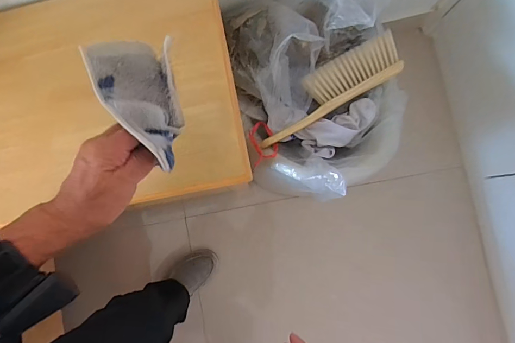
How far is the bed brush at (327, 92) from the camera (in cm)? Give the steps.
Edge pixels: (260, 143), (401, 60)
True size across the line of sight: about 33.0 cm
Size in the image = sqrt((401 - 260)^2 + (143 - 60)^2) = 164 px
Focal length: about 350 px
Distance = focal length * true size / size in the image = 350 * 33.0 / 164 = 70.4 cm
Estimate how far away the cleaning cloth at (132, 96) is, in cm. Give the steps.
Edge pixels: (140, 42), (161, 170)
True size across the line of sight: about 13.3 cm
Size in the image = sqrt((161 - 140)^2 + (170 - 42)^2) = 130 px
Distance = focal length * true size / size in the image = 350 * 13.3 / 130 = 35.8 cm
